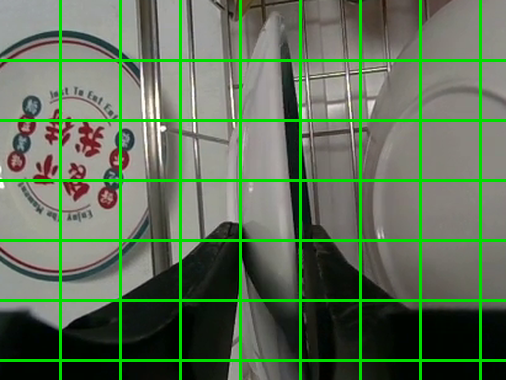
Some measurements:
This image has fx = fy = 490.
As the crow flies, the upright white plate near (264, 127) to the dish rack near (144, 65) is 11.1 centimetres.
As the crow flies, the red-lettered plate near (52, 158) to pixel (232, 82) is 17.1 centimetres.
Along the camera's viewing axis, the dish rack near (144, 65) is 23.1 centimetres out.
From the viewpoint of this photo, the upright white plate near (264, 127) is 14.3 centimetres away.
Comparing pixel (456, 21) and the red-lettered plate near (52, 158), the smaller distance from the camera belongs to pixel (456, 21).
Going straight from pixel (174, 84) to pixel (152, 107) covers 15.8 centimetres.
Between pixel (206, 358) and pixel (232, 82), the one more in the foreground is pixel (206, 358).
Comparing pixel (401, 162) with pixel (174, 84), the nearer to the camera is pixel (401, 162).
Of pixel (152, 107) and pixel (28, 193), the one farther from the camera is pixel (28, 193).
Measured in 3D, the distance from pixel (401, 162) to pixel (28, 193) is 33.2 centimetres.
